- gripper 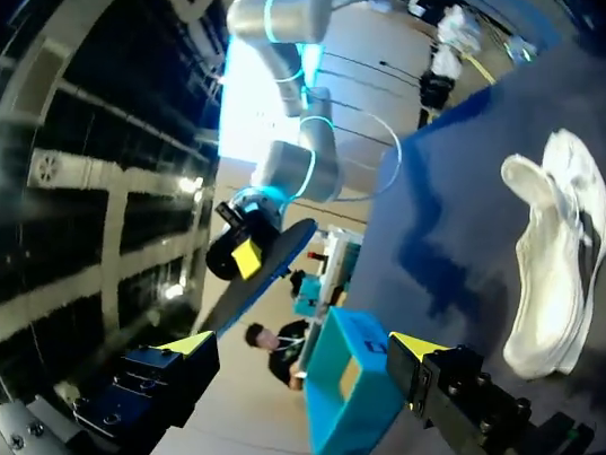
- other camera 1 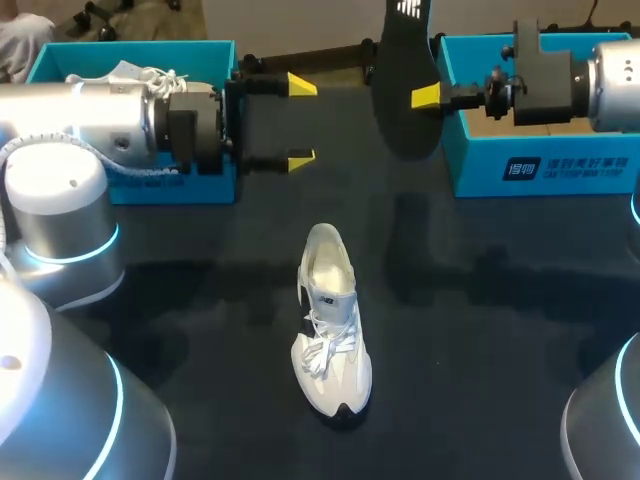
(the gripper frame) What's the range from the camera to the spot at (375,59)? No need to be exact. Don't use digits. Six feet.
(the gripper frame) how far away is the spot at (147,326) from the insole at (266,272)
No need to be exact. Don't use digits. Nineteen feet.
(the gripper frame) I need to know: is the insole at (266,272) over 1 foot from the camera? No.
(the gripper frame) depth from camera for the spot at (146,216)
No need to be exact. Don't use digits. Thirteen feet.
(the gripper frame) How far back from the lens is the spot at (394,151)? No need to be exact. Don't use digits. Three feet.
